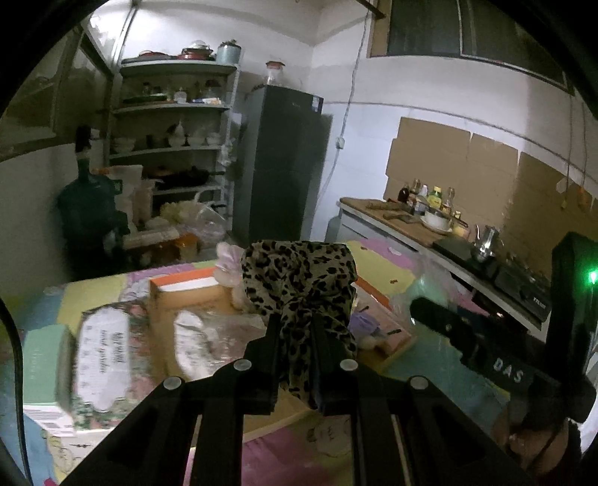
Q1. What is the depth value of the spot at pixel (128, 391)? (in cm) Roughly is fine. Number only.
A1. 11

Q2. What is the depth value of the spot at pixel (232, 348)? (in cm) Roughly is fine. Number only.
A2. 19

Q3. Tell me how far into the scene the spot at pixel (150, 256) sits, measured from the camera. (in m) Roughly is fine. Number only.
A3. 0.80

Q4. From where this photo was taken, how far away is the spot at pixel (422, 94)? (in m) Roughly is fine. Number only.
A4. 1.11

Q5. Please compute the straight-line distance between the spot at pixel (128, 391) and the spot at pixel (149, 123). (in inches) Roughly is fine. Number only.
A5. 82

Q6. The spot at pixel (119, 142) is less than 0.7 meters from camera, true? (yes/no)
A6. No.

